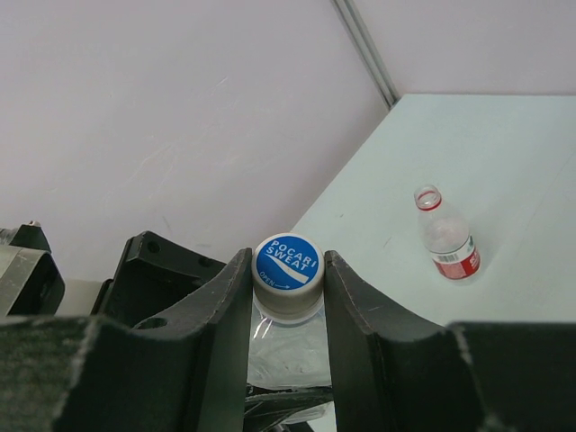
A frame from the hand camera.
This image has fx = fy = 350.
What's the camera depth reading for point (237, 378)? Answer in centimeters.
Around 10.2 cm
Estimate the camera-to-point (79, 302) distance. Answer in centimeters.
Around 18.8 cm
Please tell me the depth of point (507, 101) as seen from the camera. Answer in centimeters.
Around 68.4 cm
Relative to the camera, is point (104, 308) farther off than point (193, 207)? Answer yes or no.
No
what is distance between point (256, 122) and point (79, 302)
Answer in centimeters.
Around 63.7 cm
